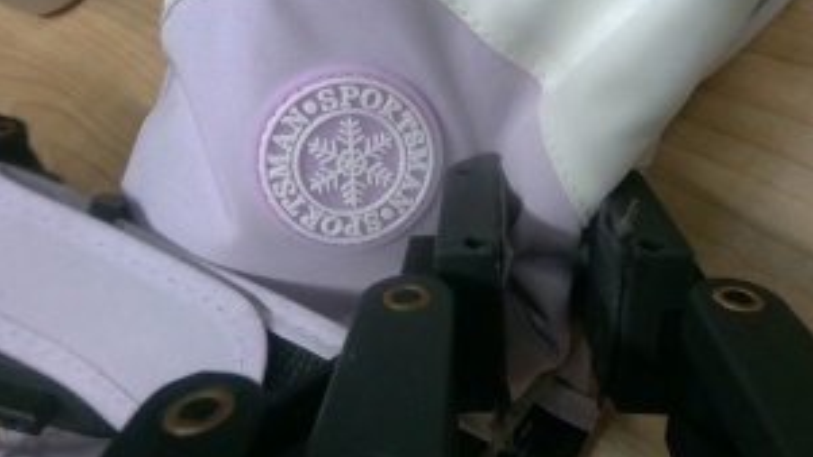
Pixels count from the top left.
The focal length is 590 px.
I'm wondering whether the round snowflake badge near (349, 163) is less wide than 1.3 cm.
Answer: no
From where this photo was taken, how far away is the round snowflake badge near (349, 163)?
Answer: roughly 8.9 cm
